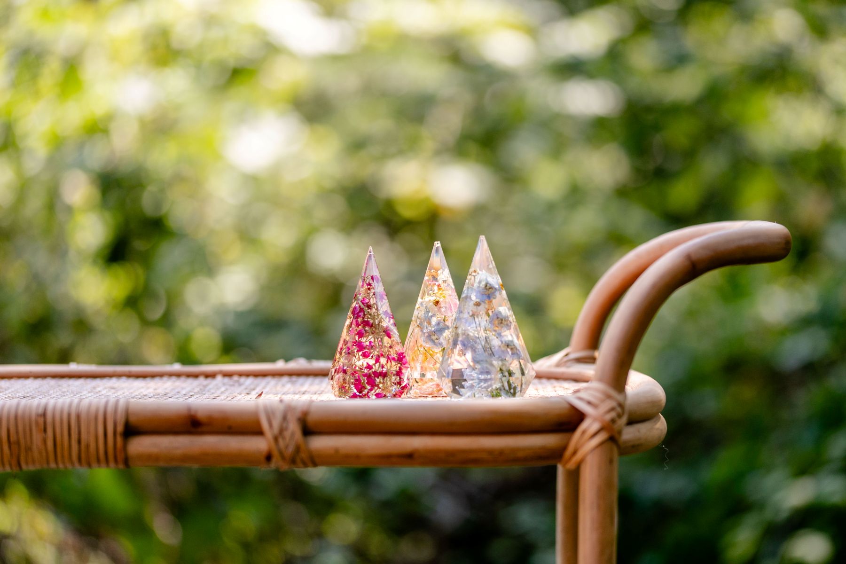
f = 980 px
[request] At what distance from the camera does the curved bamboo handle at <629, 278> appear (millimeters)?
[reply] It's 789 mm away.
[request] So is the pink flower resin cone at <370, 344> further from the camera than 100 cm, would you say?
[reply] Nope
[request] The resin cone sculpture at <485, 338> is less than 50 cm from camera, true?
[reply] Nope
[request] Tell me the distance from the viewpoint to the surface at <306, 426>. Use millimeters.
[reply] 596 mm or so.
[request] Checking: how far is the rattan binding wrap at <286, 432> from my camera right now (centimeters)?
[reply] 59.3 cm, roughly.
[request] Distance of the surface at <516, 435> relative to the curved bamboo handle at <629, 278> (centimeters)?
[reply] Approximately 24.0 cm.
